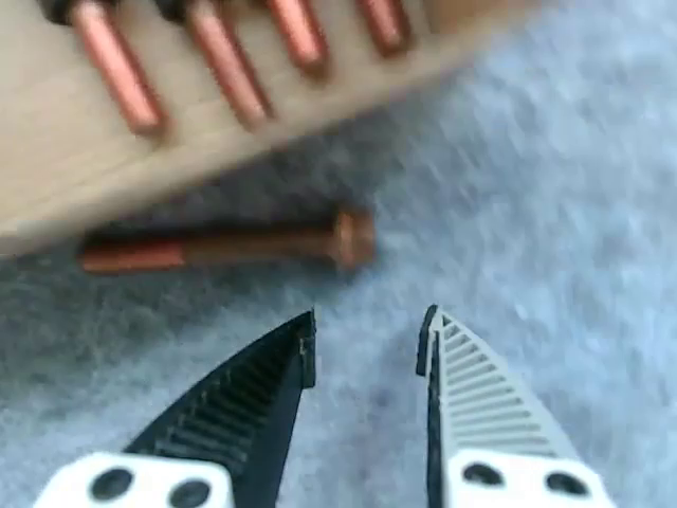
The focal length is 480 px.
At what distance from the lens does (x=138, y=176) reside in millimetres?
120

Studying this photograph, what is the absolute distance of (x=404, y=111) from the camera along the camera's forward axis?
11.8 cm

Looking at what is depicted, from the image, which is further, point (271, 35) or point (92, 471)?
point (271, 35)

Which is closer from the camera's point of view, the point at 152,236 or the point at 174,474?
the point at 174,474

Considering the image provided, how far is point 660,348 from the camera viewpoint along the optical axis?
12.9cm

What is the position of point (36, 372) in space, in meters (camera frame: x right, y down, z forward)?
(-0.082, 0.032, 0.129)

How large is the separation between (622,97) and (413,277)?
67mm

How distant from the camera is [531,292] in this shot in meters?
0.126

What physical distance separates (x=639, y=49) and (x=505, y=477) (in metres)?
0.105

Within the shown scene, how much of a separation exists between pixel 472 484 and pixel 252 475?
0.117 feet

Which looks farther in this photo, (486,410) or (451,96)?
(451,96)

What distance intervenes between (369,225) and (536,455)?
0.059 metres

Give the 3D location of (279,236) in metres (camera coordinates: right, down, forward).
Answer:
(-0.014, -0.004, 0.117)

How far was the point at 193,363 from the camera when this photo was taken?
0.423 feet

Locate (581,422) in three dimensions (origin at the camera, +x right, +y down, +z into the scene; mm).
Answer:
(67, 47, 132)

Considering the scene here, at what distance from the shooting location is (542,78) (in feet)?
0.382

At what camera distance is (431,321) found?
4.55 inches

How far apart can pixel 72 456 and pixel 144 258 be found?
0.063 m

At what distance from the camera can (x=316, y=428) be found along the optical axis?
0.433ft

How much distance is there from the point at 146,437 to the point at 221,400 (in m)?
0.015

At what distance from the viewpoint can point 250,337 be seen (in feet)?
0.419
